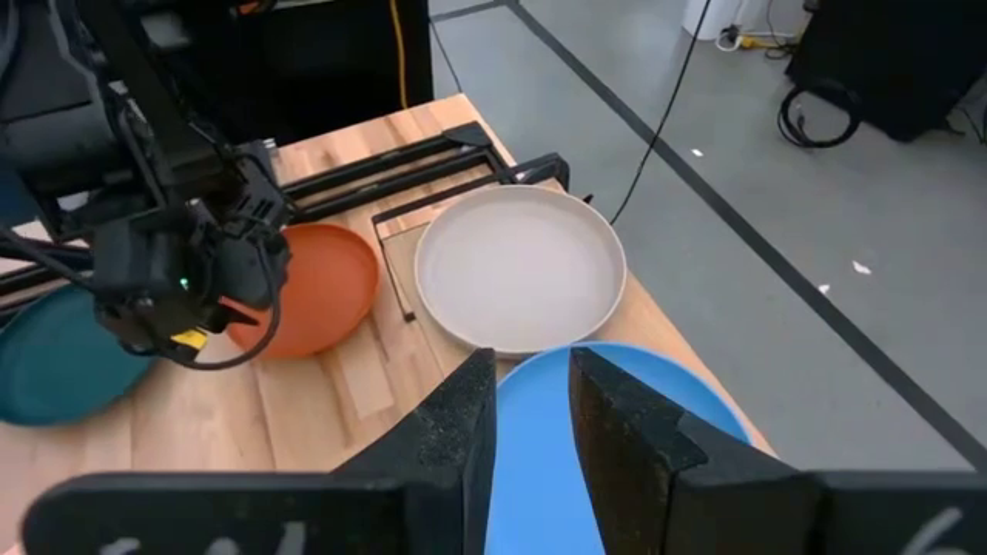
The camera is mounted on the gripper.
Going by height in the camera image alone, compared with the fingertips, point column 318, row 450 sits lower.
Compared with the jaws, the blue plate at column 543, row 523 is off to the right.
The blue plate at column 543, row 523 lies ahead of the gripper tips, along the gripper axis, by 16.5 centimetres.
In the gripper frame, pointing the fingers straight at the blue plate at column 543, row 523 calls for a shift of 2.6 centimetres to the right and 21.9 centimetres down.
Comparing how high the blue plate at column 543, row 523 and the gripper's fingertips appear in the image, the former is lower.
